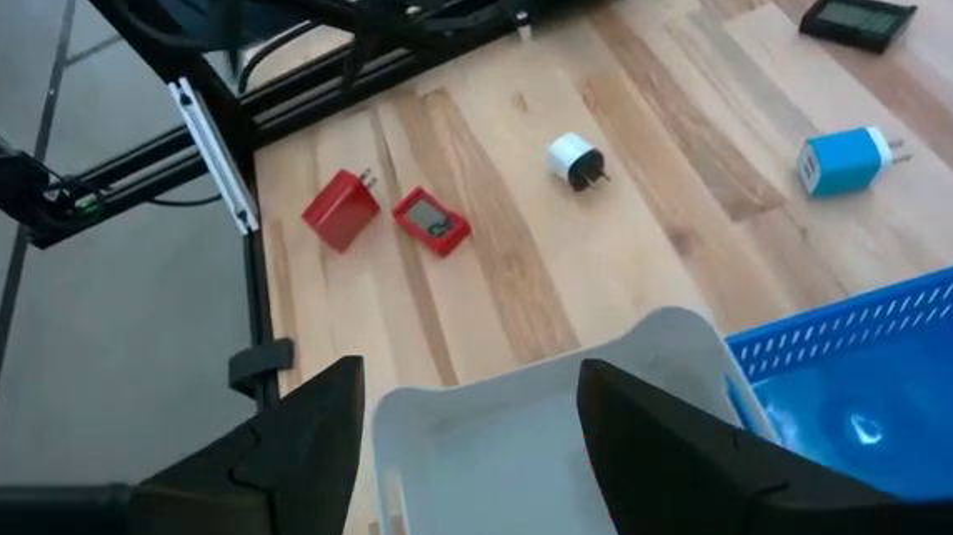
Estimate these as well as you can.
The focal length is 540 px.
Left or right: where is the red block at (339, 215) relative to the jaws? Left
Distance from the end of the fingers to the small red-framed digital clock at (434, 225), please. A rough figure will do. About 0.35 meters
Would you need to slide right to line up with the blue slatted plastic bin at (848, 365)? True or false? True
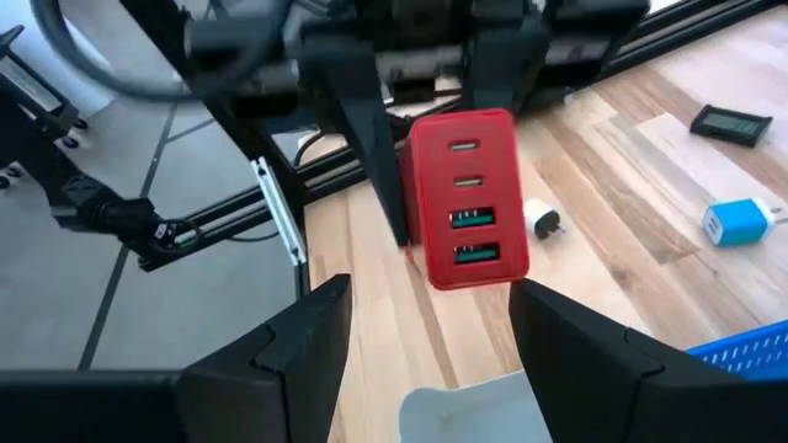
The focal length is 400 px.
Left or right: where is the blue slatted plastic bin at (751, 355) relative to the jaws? Right
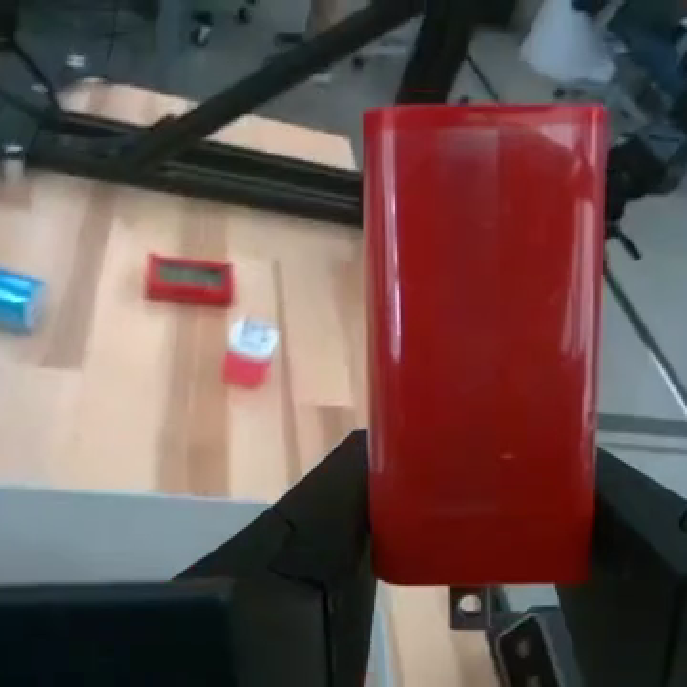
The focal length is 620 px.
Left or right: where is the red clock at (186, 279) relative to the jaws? Left
